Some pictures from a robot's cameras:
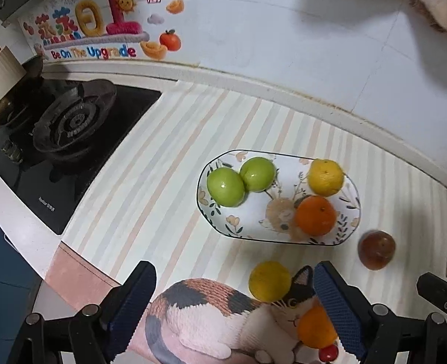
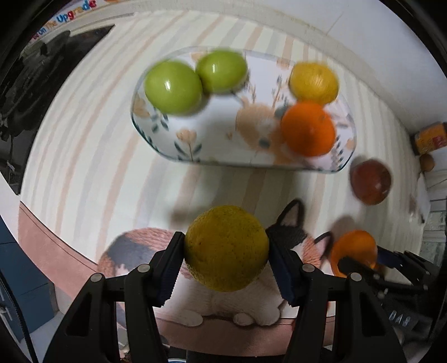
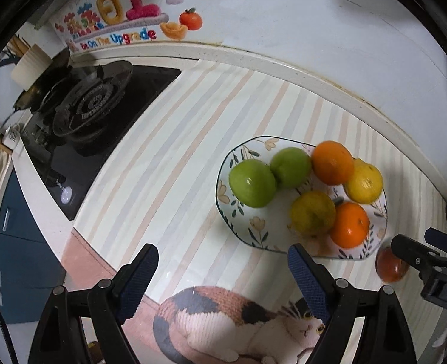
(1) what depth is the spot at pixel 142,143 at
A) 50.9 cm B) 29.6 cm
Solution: B
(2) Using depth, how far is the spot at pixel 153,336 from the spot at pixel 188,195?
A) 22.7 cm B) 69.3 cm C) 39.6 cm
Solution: A
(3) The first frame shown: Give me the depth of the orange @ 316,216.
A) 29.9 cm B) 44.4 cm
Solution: A
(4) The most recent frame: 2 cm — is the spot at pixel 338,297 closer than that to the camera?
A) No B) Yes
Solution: A
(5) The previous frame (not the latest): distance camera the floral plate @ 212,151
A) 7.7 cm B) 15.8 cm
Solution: B
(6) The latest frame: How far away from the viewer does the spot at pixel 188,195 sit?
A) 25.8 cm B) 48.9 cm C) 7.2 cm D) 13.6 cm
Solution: A
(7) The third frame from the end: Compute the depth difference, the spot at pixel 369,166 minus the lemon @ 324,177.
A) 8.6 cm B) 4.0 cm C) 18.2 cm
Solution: A
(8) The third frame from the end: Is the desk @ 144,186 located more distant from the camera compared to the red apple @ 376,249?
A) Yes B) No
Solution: A
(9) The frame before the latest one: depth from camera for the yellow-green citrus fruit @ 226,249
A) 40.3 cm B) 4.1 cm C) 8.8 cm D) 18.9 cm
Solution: C
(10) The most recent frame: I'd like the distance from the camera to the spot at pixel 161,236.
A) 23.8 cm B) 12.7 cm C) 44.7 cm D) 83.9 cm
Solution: A
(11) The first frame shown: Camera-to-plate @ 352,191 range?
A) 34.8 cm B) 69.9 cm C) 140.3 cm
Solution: A
